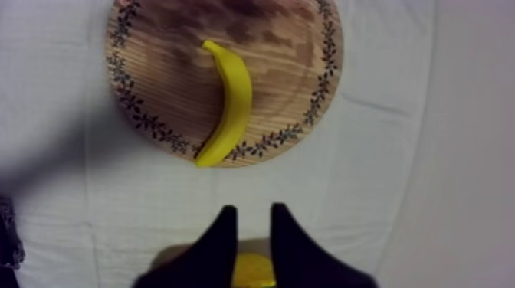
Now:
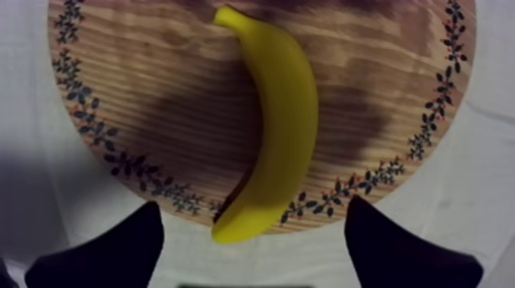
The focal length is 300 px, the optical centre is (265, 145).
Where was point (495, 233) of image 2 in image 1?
[384, 190]
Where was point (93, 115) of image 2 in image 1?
[129, 91]
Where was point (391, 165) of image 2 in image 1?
[294, 127]
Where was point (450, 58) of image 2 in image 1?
[326, 68]
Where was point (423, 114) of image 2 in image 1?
[311, 98]
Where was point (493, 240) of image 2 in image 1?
[384, 197]
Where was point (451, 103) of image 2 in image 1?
[328, 92]
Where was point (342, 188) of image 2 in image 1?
[266, 139]
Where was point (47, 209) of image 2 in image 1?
[74, 160]
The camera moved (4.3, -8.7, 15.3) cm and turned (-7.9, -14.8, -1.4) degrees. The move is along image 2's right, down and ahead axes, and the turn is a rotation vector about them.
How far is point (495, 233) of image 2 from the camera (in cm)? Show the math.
Same point in image 1: (384, 190)
Lens distortion: too large to triangulate
Depth by eye ≈ 27.9 cm
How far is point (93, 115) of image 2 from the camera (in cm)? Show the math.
Same point in image 1: (129, 91)
Lens distortion: too large to triangulate
Depth by eye ≈ 17.0 cm
